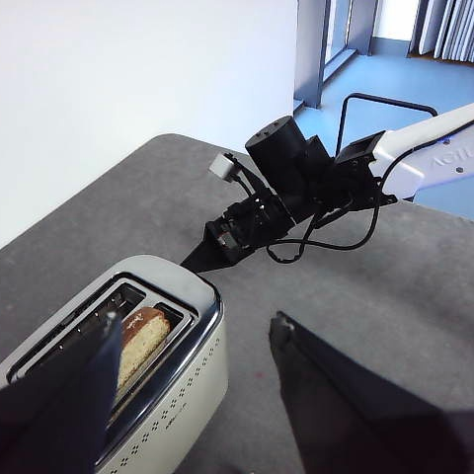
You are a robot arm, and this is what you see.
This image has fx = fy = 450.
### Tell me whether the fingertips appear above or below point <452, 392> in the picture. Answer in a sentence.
The fingertips appear above point <452, 392> in the picture.

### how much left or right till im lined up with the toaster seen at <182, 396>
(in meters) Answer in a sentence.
I'd say 0.016 meters to the left.

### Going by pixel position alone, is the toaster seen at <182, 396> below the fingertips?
Yes.

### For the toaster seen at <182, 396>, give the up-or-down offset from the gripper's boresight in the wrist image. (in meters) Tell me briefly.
0.232 meters down relative to the gripper axis.

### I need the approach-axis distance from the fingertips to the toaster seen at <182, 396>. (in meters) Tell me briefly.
Approximately 0.247 meters.

